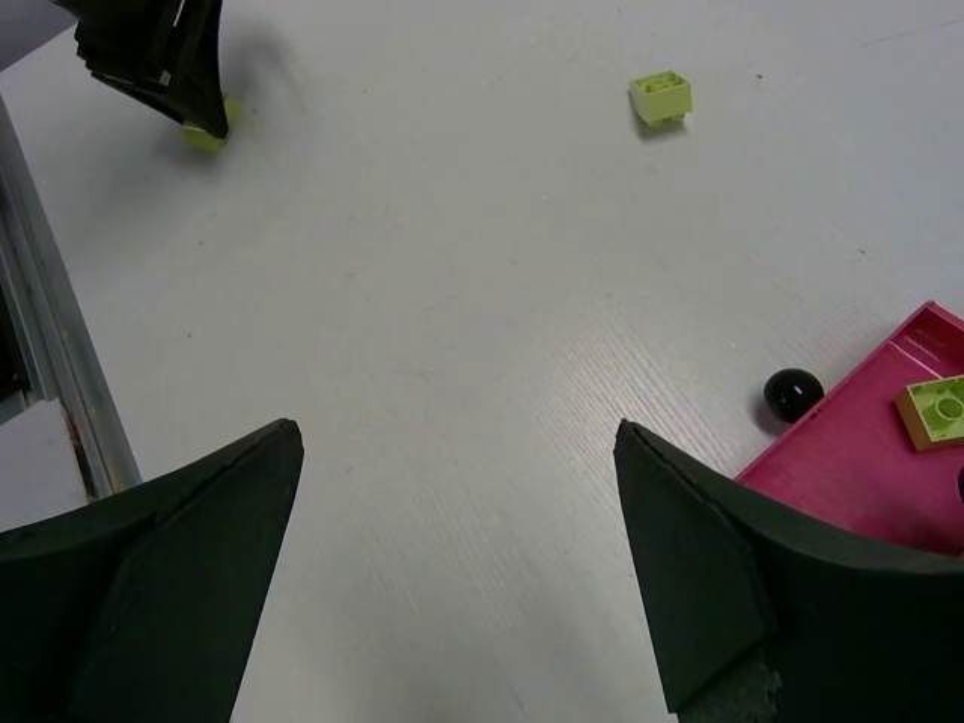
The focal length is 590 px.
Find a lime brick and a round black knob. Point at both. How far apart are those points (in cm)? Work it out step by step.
Lime brick: at (936, 408), depth ≈ 30.0 cm
Round black knob: at (790, 395), depth ≈ 31.9 cm
Offset across the image ≈ 6.7 cm
Depth offset = 31.9 − 30.0 = 1.9 cm
Total distance = √(offset across the image² + depth offset²) = √(6.7² + 1.9²) = 7.0 cm
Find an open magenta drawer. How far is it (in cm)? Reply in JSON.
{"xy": [866, 454], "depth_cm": 32.3}
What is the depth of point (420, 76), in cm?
48.7
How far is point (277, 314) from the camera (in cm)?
43.9
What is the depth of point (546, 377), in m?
0.38
